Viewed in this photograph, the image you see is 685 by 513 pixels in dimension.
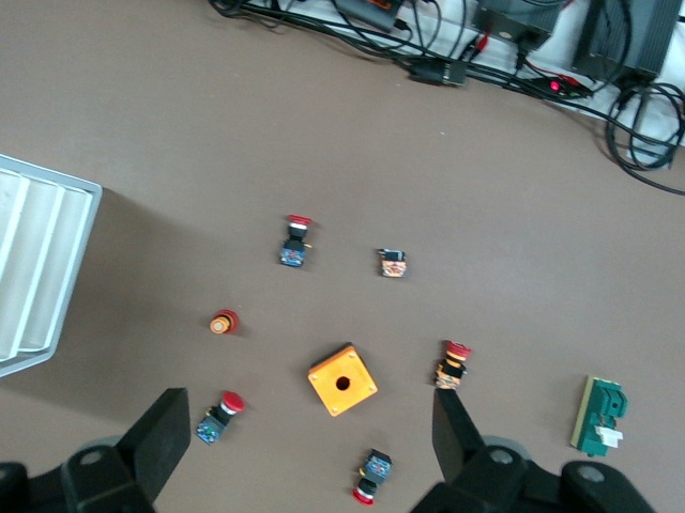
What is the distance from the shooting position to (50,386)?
65.5 cm

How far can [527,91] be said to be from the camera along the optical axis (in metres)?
0.669

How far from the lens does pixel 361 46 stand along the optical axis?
0.660 meters

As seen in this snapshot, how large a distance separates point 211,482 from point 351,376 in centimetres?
30.1

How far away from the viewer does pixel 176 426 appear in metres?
0.139

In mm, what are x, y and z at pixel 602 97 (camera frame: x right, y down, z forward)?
(422, -269, 675)

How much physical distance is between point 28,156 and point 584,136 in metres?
0.896

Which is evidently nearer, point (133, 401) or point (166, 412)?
point (166, 412)

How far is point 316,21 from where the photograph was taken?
64.9 centimetres

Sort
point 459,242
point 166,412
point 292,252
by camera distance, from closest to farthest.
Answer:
point 166,412
point 292,252
point 459,242

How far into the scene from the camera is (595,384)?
0.672 meters

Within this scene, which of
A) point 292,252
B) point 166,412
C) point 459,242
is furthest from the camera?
point 459,242

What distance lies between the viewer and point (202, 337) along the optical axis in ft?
2.176

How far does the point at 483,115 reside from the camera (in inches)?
26.49

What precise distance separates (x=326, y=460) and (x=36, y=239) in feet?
1.763

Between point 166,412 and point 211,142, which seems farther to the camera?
point 211,142

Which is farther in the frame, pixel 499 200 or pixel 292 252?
pixel 499 200

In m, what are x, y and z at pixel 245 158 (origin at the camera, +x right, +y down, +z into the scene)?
(-0.159, -0.164, 0.660)

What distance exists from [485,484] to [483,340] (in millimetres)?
624

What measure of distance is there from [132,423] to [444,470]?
675 mm

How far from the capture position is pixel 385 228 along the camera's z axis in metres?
0.672

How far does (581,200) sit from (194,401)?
2.346ft

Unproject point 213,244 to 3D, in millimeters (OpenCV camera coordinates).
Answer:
(-210, -27, 661)
